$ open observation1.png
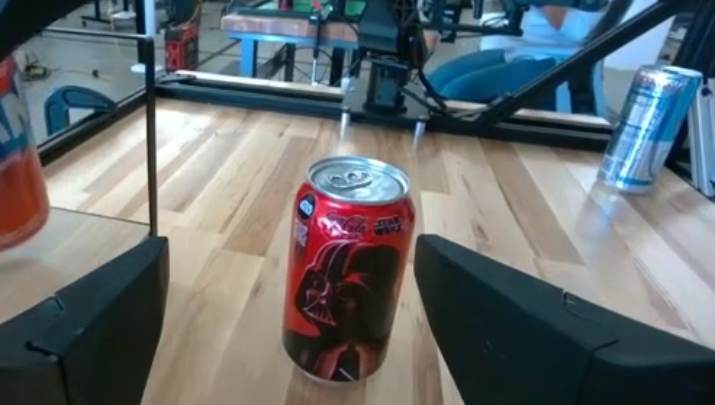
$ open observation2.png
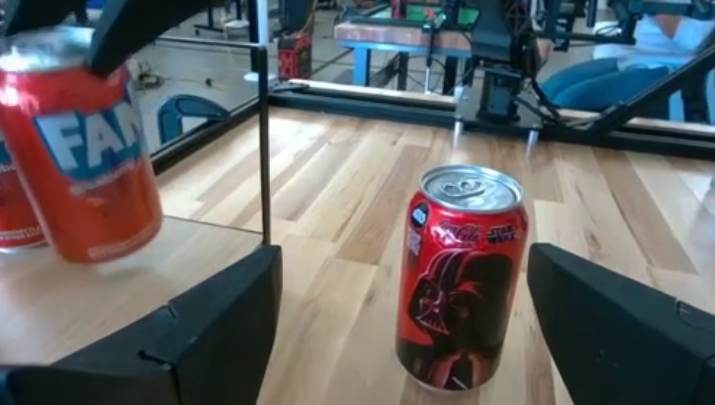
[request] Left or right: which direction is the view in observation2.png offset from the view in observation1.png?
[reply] left
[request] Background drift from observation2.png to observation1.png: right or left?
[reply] left
